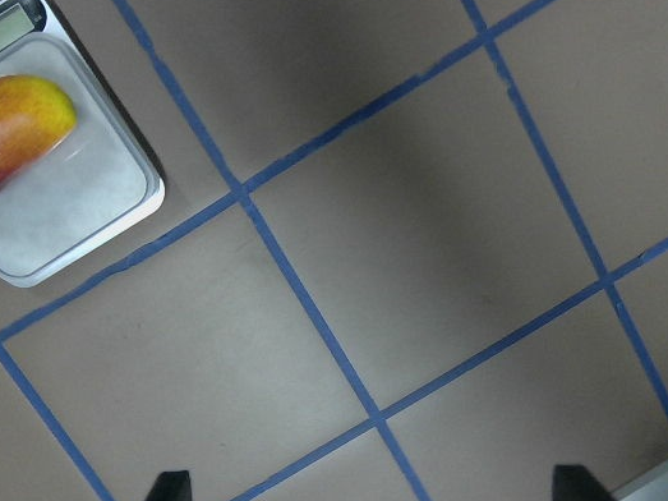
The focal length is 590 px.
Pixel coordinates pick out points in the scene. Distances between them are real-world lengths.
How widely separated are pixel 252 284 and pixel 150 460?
18.2cm

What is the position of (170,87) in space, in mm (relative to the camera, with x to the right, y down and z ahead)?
(-132, -131, 480)

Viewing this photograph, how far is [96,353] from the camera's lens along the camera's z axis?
1.634 feet

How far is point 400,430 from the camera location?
53.8 cm

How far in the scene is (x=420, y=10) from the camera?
1.622ft

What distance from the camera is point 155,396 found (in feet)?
1.67

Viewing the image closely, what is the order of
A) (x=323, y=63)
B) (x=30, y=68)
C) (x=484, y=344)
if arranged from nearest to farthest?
(x=30, y=68) < (x=323, y=63) < (x=484, y=344)

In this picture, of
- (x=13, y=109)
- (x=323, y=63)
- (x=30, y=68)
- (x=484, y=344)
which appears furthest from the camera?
(x=484, y=344)

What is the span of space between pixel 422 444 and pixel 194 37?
1.322ft

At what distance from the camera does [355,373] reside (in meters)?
0.53

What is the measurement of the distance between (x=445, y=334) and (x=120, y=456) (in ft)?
1.01

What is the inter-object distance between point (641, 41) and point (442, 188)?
0.21 metres

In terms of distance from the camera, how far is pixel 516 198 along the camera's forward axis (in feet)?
1.72

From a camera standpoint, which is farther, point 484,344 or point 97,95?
point 484,344

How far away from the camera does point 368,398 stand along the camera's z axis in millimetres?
530

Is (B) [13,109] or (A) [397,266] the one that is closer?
(B) [13,109]

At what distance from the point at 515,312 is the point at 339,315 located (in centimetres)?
16.0

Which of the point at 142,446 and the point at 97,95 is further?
the point at 142,446

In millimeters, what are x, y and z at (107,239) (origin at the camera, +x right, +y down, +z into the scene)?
(-177, -8, 461)

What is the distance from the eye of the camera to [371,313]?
521 millimetres

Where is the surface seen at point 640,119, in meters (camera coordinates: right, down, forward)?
(0.268, -0.114, 0.526)

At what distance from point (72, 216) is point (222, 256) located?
12.1cm

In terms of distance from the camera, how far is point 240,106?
1.599 feet
